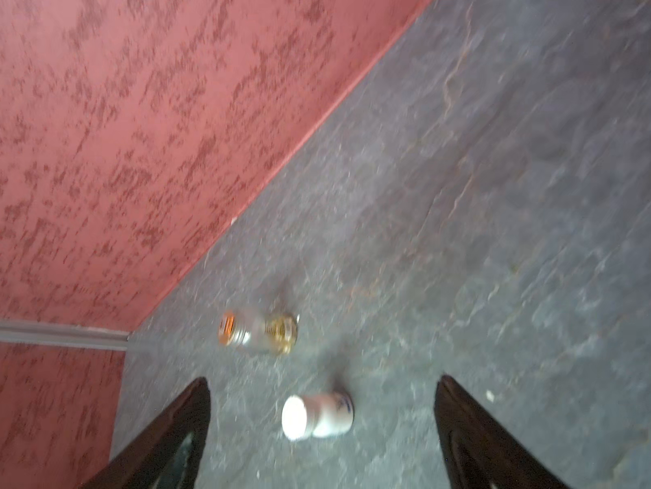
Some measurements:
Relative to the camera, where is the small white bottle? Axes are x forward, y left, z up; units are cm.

(24.7, 0.3, -15.1)

